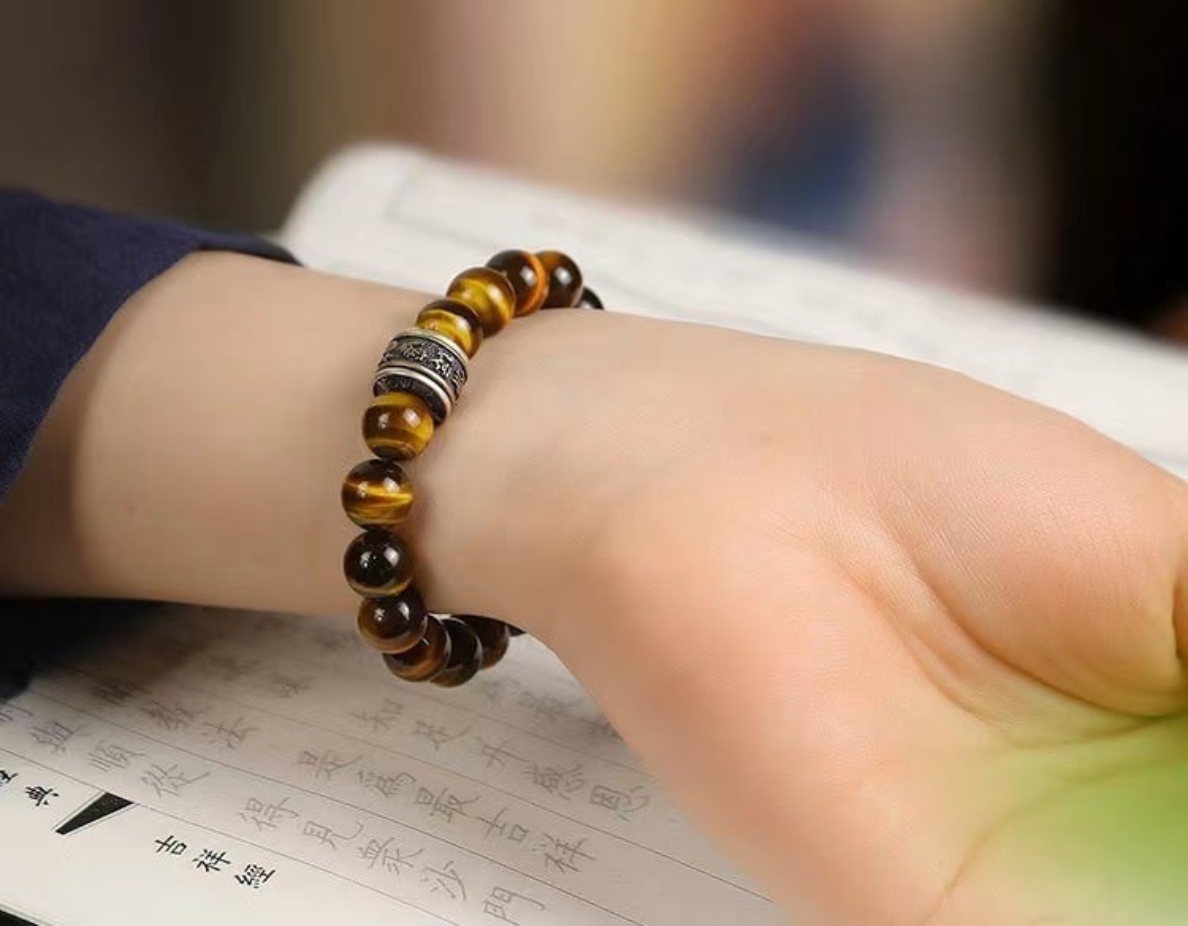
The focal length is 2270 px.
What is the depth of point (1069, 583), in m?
0.334
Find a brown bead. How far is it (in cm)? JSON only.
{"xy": [393, 621], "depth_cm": 35.3}
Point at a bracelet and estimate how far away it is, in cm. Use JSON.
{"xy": [409, 431], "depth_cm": 34.9}
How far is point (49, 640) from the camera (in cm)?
39.2
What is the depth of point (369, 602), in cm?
35.4
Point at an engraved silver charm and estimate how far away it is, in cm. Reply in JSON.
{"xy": [423, 369], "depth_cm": 35.4}
